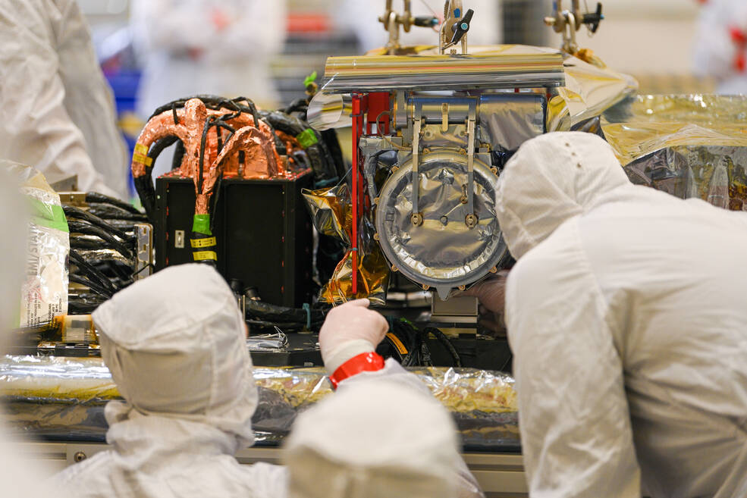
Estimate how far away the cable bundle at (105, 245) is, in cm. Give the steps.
Edges: (90, 192), (90, 312)
True size: about 19.3 cm
Apparent size = 312 - 192 = 120 px
Focal length: about 2630 px
Depth = focal length * true size / apparent size = 2630 * 19.3 / 120 = 423.0 cm
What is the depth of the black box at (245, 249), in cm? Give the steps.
Edges: (154, 239), (312, 239)
True size: about 25.0 cm
Apparent size = 312 - 154 = 158 px
Depth = focal length * true size / apparent size = 2630 * 25.0 / 158 = 416.1 cm
